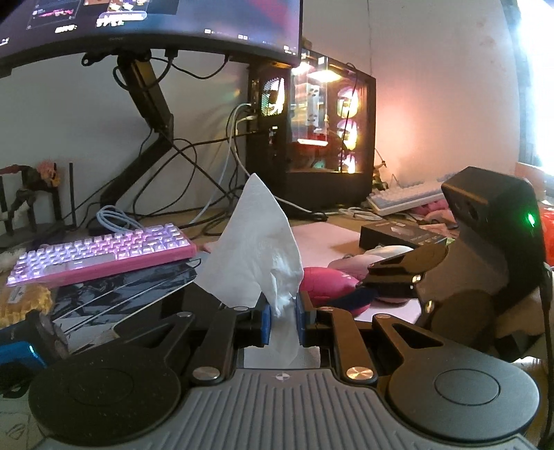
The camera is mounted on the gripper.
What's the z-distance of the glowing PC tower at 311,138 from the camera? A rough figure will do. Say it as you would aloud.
Twenty-six inches.

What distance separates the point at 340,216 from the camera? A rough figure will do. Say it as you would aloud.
Twenty-six inches.

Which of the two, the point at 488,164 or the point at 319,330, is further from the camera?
The point at 488,164.

